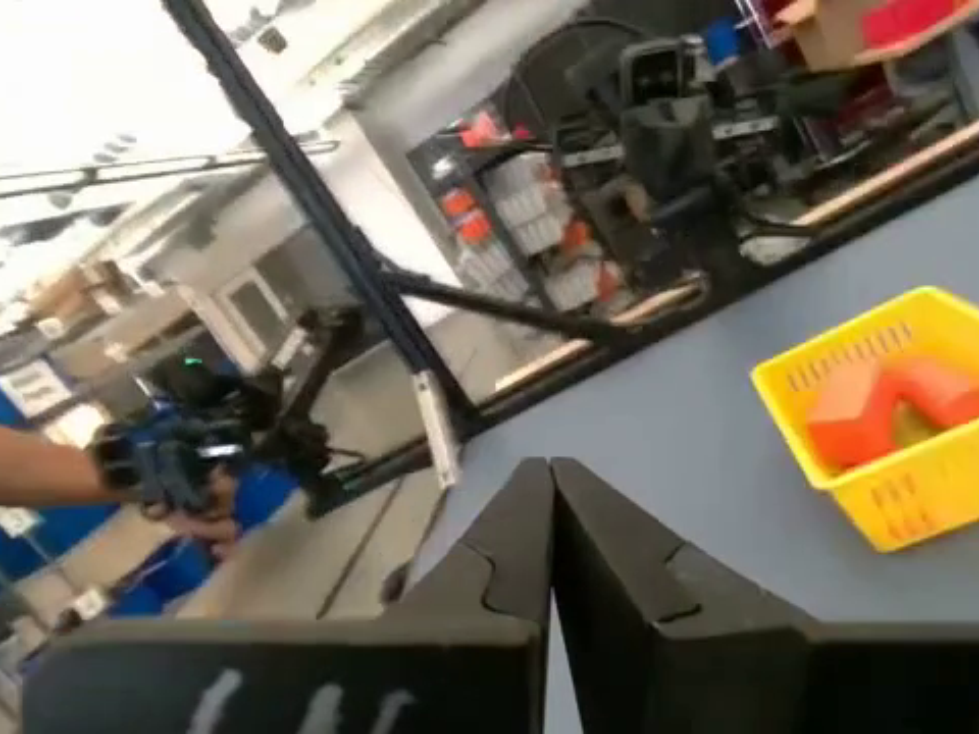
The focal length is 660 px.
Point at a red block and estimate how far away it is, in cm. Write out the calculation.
Position in the image: (849, 425)
Endpoints: (810, 414), (892, 414)
Size in pixels = 892 - 810 = 82 px
Physical size ≈ 4.4 cm
Depth = focal length × physical size / size in pixels = 660 × 4.4 / 82 = 35.4 cm
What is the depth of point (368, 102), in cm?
452.1
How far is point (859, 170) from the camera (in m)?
3.470
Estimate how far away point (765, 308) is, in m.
0.654
